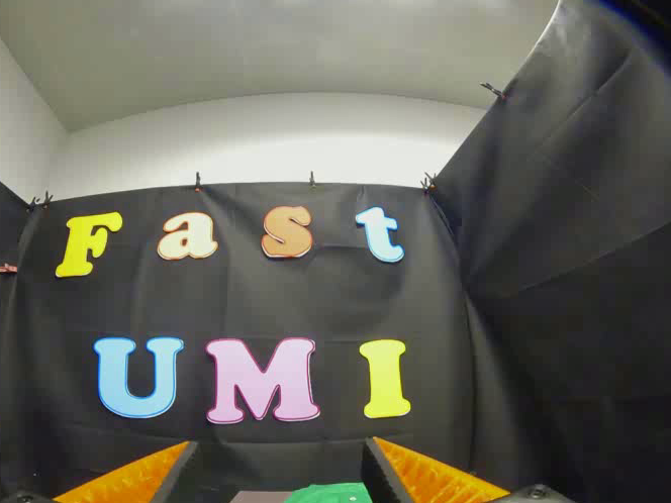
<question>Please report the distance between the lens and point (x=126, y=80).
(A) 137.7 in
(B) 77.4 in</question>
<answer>B</answer>
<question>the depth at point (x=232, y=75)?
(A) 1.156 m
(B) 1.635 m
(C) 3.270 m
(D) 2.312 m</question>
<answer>D</answer>
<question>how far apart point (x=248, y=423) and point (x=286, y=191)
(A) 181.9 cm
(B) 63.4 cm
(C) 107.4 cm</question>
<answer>C</answer>
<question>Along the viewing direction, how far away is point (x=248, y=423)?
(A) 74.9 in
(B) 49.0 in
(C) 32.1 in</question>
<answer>C</answer>
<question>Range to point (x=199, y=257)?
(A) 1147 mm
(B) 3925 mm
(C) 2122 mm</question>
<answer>A</answer>
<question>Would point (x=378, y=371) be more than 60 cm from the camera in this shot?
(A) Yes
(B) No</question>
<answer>A</answer>
